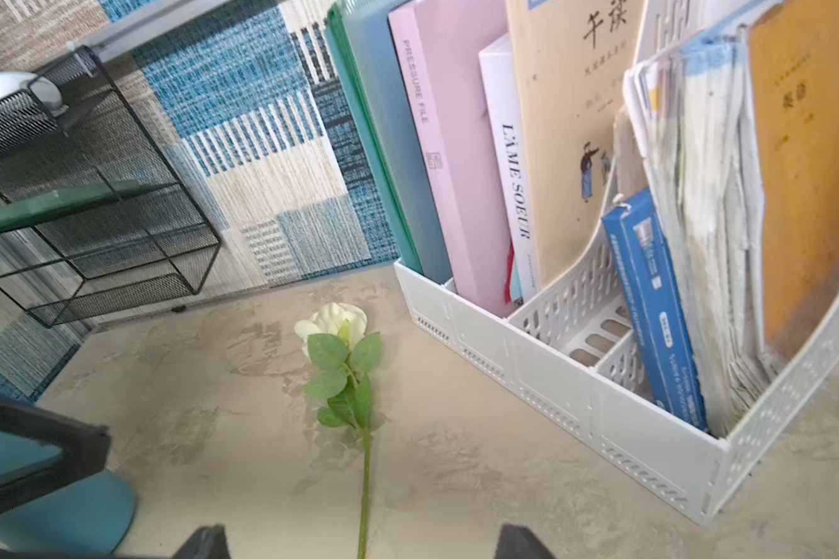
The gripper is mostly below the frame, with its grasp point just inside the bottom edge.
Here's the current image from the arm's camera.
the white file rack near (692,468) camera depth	27 centimetres
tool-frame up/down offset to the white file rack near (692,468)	down 11 centimetres
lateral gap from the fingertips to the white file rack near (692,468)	right 21 centimetres
